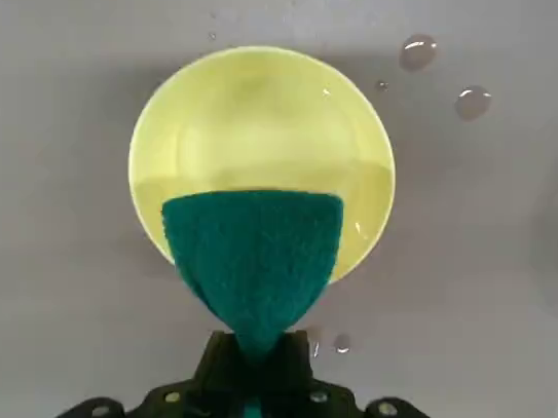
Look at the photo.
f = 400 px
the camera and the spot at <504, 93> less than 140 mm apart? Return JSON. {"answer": false}
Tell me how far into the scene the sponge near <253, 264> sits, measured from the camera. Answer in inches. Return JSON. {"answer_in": 4.9}
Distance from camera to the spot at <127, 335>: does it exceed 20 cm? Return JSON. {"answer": true}
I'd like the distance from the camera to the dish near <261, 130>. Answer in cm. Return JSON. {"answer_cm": 21.1}
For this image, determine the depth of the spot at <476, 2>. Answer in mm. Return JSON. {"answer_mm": 189}
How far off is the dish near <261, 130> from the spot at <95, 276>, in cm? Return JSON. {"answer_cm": 14.8}
